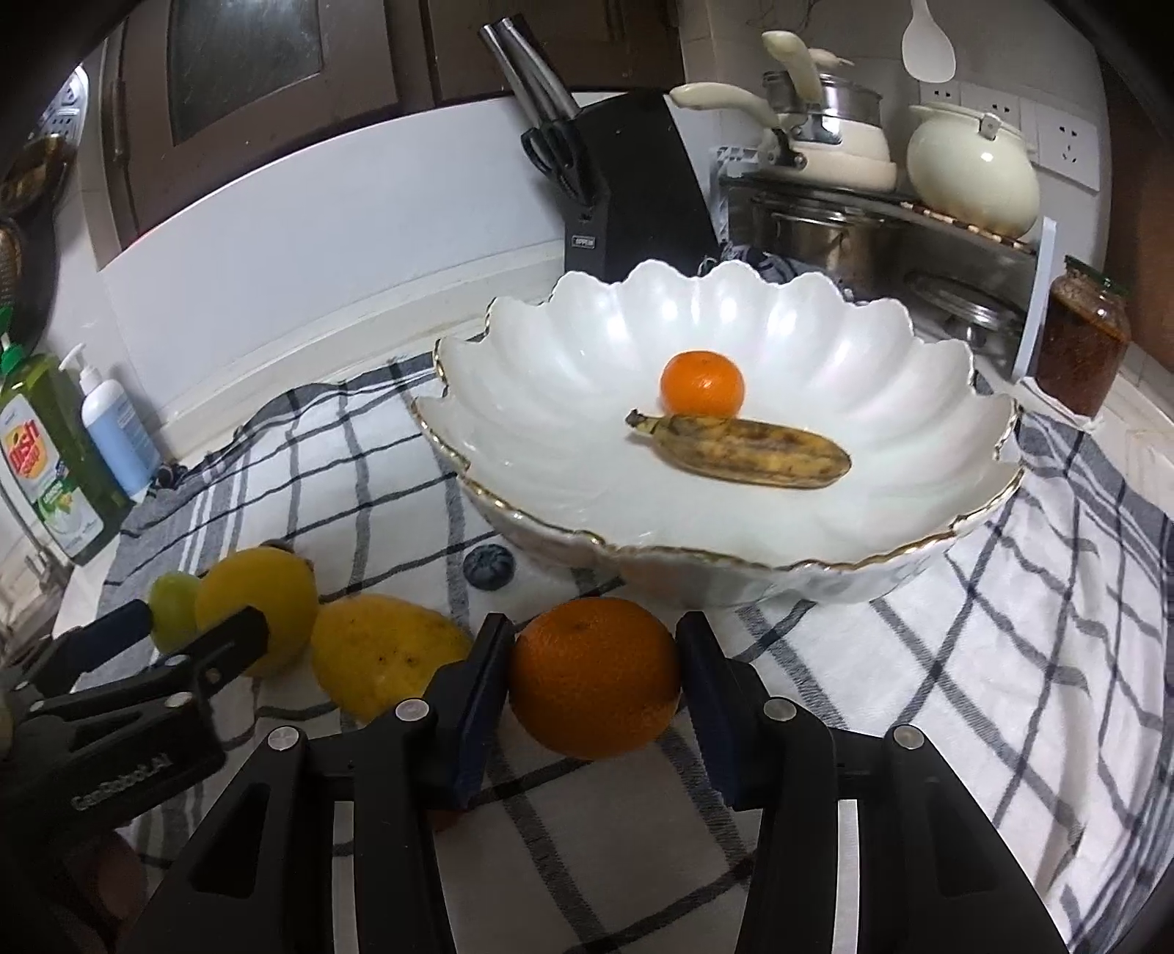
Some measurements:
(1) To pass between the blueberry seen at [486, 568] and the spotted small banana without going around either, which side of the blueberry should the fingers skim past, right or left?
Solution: right
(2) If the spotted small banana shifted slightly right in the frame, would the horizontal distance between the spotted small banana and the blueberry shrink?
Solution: no
